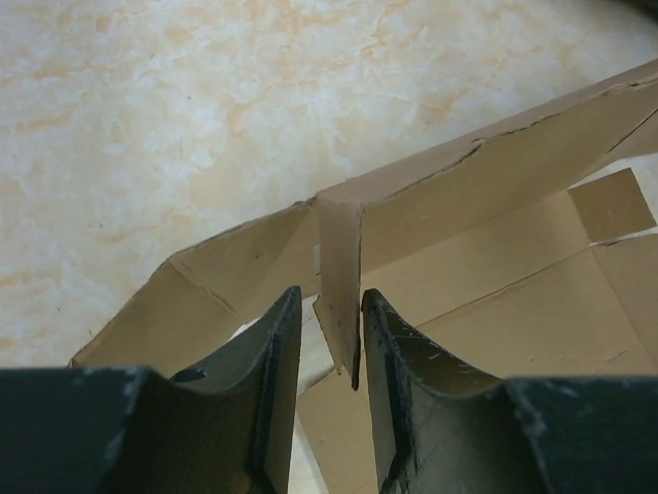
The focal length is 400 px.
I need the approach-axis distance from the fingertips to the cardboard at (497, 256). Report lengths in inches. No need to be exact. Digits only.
6
